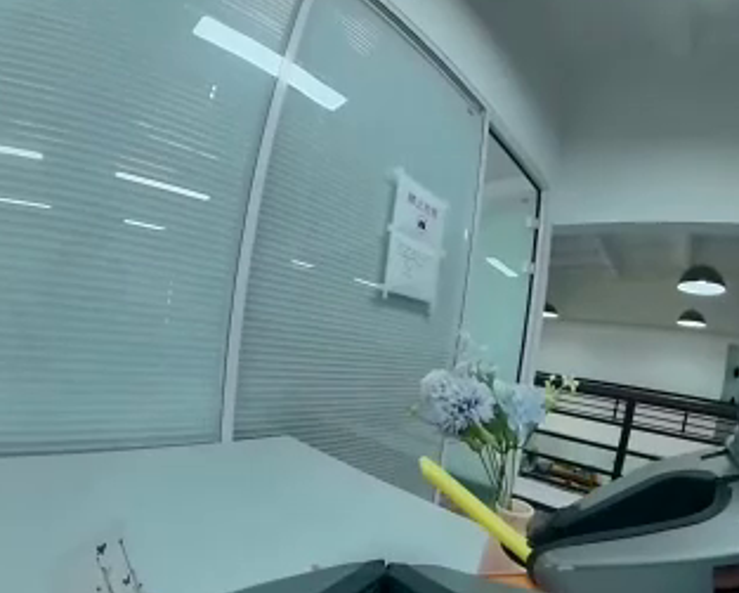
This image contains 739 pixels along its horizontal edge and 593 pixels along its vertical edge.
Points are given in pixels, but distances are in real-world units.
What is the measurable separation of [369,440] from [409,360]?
0.368 m

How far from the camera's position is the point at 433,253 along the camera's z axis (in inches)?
59.80

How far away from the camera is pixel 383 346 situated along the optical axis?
1325mm

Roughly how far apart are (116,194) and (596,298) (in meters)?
5.285

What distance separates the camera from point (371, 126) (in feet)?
4.234

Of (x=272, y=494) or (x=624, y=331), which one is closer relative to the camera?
(x=272, y=494)

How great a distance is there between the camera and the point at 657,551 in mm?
82

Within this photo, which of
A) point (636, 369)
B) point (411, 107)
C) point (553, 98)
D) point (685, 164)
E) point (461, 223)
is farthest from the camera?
point (636, 369)

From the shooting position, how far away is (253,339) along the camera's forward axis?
97.1cm

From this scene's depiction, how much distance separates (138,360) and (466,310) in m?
1.392

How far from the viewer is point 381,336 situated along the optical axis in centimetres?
131.5

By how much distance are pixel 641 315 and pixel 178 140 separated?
5.280 meters

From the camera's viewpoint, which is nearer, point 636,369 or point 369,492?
point 369,492

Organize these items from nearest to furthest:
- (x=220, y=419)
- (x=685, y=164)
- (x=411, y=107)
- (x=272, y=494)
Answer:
(x=272, y=494) < (x=220, y=419) < (x=411, y=107) < (x=685, y=164)

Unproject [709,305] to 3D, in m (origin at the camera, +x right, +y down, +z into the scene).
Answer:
(4.725, -0.131, 3.830)

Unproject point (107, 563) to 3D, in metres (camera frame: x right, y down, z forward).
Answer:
(-0.213, 0.194, 0.195)

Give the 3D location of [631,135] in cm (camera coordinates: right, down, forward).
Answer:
(189.5, -130.1, 227.0)

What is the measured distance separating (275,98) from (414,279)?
0.806m

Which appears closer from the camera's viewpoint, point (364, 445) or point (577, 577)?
point (577, 577)

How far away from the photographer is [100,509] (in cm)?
42.7

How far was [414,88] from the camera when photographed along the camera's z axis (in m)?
1.460

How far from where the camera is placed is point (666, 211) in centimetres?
198.6

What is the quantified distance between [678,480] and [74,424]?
97.6cm
